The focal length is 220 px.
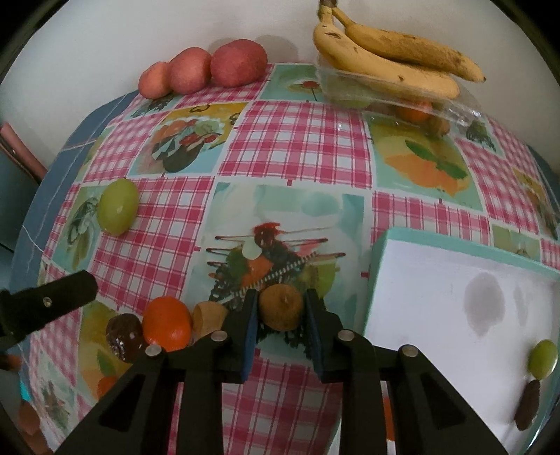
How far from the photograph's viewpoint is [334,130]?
0.172 metres

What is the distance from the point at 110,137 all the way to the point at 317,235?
1.132 ft

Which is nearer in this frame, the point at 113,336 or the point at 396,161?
the point at 113,336

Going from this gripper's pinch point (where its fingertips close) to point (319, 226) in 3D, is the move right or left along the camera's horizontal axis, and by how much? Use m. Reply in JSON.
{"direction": "right", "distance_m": 0.026}

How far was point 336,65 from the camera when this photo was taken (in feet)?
0.449

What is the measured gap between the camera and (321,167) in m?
0.155

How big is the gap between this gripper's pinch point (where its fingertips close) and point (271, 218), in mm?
55

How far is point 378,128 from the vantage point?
0.172 meters

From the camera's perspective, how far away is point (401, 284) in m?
0.119

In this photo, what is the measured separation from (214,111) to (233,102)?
0.086 feet

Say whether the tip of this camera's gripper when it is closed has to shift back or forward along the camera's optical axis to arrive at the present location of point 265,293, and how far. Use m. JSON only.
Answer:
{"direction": "back", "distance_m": 0.019}

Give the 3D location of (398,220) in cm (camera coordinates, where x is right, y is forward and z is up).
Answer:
(8.4, 13.4, 1.4)

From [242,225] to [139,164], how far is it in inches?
5.98

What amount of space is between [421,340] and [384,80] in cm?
19.9

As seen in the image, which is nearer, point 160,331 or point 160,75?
point 160,331

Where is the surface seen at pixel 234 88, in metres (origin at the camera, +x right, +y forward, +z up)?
(-0.060, 0.234, 0.206)

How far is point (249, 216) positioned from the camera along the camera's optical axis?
0.492 feet

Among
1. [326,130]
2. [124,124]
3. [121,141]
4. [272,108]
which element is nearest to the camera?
[326,130]

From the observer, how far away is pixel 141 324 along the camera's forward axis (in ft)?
0.341

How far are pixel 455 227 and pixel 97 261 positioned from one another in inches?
12.48

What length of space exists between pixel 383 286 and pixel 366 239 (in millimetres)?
33

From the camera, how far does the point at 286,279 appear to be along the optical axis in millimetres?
133

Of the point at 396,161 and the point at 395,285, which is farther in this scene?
the point at 396,161

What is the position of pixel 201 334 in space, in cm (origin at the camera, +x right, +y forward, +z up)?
(-4.2, 10.4, -5.1)

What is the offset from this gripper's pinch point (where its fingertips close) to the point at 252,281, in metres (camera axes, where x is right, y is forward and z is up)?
(-0.018, 0.006, 0.010)

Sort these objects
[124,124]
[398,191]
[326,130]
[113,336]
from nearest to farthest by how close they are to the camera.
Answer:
[113,336] < [398,191] < [326,130] < [124,124]

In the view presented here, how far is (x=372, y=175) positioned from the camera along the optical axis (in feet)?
0.482
